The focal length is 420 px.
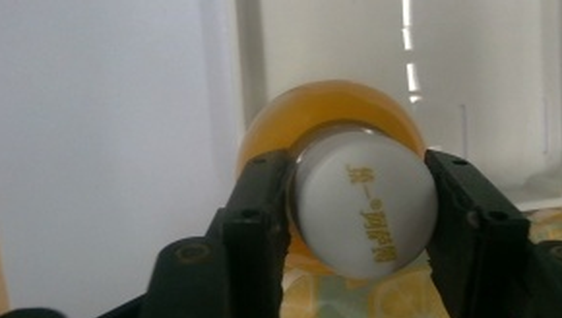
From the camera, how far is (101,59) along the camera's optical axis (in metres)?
0.243

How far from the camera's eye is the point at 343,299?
18.4 cm

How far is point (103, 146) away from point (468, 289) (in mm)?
219

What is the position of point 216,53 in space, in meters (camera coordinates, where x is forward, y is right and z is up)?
(0.245, -0.036, 0.060)

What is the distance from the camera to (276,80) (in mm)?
246

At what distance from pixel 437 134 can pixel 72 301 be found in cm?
23.8

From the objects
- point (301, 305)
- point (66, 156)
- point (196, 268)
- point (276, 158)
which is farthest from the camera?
point (66, 156)

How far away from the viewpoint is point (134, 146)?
0.247 m

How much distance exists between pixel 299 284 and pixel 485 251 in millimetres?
135

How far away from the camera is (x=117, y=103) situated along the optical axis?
0.804 feet

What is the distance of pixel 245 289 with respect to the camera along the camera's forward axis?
0.255 ft

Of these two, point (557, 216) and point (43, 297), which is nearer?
point (557, 216)

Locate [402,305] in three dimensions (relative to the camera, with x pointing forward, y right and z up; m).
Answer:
(0.180, 0.053, -0.064)

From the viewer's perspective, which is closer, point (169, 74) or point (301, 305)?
point (301, 305)

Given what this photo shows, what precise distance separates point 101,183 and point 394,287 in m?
0.171

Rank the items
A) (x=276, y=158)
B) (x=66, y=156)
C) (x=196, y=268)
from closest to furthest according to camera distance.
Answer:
(x=196, y=268), (x=276, y=158), (x=66, y=156)

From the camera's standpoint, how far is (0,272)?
0.826ft

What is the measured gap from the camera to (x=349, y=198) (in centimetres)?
8.9

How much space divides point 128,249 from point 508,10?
0.269 meters

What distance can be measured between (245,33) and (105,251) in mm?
149

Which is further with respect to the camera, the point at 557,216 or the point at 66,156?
the point at 66,156

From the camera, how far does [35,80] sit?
0.242 metres

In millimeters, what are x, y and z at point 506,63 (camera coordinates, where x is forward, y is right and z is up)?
(251, 140, 59)
